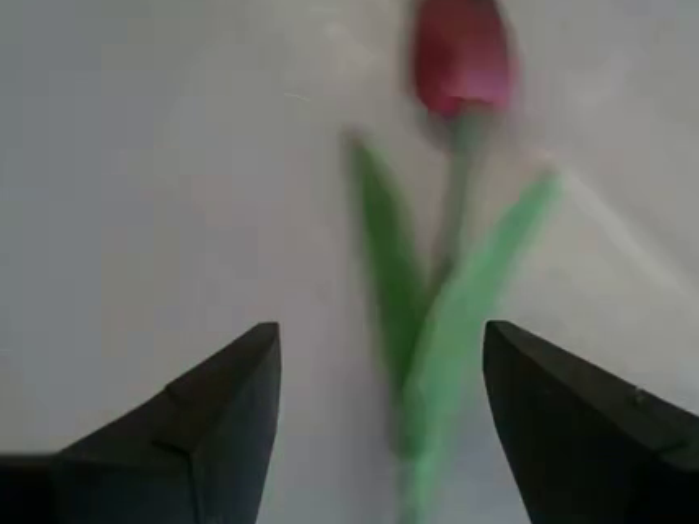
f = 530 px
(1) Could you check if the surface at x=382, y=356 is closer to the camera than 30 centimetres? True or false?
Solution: true
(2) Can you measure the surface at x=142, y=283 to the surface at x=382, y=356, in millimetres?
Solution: 102 millimetres
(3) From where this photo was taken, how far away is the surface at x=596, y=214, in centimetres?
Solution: 16 centimetres
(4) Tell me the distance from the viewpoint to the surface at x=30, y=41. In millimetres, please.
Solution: 256 millimetres
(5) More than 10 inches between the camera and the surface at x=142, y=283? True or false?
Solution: false
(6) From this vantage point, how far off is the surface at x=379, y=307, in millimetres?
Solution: 179 millimetres
